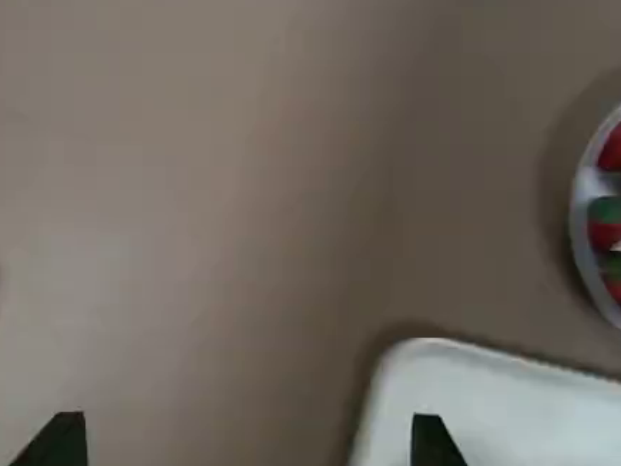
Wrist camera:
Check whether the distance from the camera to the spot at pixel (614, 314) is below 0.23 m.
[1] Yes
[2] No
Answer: [2]
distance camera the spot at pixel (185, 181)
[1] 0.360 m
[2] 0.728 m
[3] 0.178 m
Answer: [1]
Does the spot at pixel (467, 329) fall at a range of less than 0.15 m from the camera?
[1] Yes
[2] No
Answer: [2]
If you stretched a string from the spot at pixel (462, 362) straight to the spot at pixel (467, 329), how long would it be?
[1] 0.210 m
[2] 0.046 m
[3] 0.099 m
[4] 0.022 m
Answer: [4]
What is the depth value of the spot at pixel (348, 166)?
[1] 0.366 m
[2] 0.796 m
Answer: [1]
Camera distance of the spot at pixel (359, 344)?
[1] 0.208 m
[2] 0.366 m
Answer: [2]
